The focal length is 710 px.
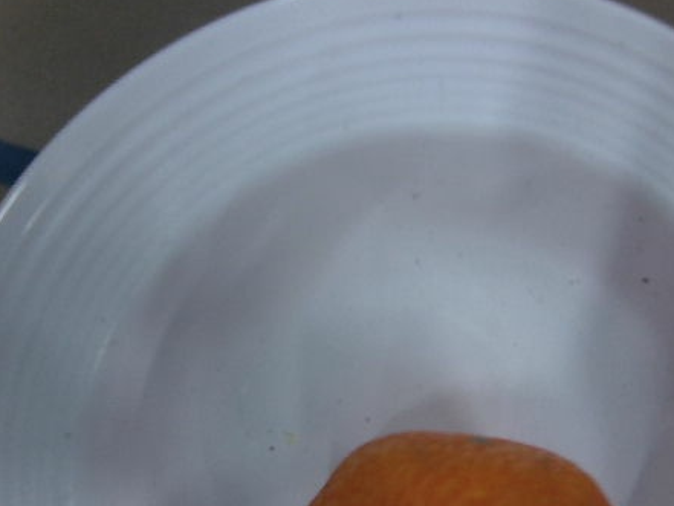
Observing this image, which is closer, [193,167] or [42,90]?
[193,167]

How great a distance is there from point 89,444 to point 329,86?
92 millimetres

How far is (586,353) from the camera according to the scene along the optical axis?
174 millimetres

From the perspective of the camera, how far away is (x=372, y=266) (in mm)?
166

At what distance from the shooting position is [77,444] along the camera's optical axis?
0.508 feet

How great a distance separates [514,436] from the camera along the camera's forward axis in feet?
0.581

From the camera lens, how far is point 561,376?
0.176m

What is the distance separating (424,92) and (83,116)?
6.7 cm

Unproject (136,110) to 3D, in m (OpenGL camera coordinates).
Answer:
(-0.039, 0.028, -0.144)

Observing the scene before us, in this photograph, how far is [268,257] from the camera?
0.160 m

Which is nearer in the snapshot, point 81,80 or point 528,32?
point 528,32

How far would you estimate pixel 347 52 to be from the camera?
5.75 inches

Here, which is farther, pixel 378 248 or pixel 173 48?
pixel 378 248

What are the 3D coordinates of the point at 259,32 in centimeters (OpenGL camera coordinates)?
(-1.5, 4.3, -14.4)

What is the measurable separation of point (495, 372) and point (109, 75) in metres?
0.118

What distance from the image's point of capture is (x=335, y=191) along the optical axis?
0.157 metres

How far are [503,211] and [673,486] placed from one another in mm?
86

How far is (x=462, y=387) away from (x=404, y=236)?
0.042 m

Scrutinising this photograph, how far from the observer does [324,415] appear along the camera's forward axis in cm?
17.3

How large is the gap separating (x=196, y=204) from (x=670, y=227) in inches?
4.12

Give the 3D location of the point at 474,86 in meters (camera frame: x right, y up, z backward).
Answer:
(0.029, 0.035, -0.149)
